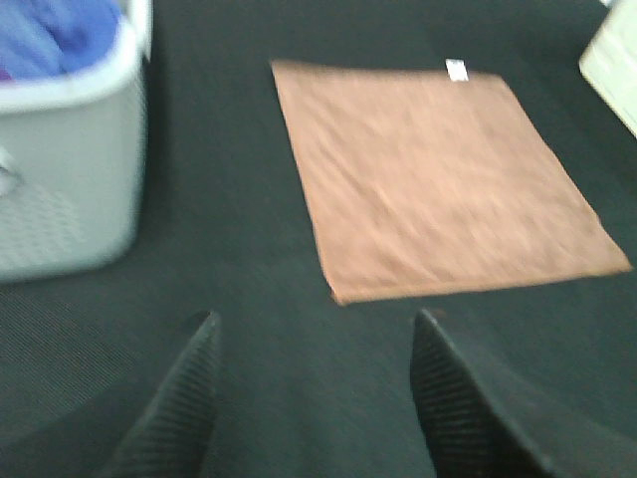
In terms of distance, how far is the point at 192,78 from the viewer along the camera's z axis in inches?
22.74

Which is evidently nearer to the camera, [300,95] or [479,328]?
[479,328]

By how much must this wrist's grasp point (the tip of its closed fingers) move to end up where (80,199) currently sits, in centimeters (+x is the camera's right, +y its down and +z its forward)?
(-15.4, -4.3, 20.3)

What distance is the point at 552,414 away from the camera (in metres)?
0.07

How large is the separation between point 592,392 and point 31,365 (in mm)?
448

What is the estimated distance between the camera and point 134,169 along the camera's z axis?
1.320 feet

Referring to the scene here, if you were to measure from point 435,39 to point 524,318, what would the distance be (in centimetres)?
46.2

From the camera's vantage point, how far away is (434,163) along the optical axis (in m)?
0.57

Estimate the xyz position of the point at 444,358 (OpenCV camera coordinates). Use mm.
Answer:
(25, 28, 98)

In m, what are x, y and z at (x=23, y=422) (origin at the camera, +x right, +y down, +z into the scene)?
(-0.189, 0.132, 0.319)

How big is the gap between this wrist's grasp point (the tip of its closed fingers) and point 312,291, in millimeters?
310

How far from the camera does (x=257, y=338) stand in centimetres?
39.1

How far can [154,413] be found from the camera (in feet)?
0.25

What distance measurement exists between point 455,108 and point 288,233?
1.054 ft

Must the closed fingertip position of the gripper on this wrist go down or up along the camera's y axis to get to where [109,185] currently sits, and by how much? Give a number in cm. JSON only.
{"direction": "up", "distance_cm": 5.3}

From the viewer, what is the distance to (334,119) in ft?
1.91

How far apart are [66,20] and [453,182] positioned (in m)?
0.43

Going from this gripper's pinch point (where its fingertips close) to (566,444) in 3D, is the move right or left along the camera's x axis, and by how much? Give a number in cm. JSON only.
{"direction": "right", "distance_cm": 3.3}

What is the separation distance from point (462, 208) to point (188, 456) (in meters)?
0.48

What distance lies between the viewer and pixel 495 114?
656 mm

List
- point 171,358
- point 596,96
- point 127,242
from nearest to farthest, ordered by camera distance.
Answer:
point 171,358 → point 127,242 → point 596,96

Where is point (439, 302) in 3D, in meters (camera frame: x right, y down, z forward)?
(0.112, 0.078, 0.451)

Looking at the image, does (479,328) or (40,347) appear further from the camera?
(479,328)

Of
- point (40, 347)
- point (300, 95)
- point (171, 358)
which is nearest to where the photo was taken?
point (171, 358)

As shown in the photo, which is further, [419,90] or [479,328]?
[419,90]

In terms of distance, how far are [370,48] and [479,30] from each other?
0.21m

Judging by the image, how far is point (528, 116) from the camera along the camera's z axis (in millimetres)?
668
